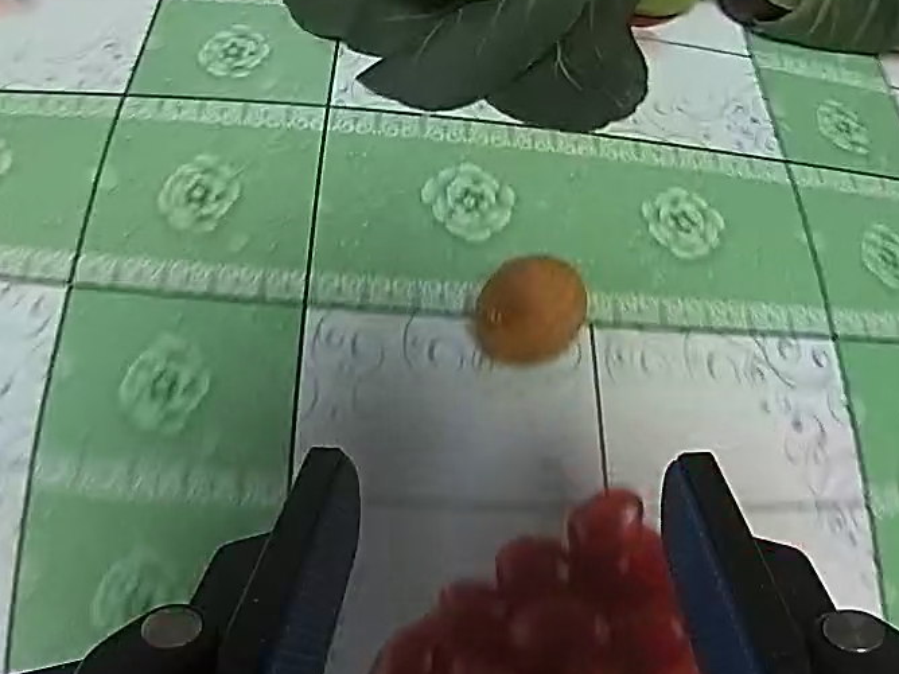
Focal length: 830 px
how wide would u say the tan round fruit near (528, 312) is
[centimetres] Number only.
2.4
Depth to the tan round fruit near (528, 312), please. [centimetres] Number only.
17.6
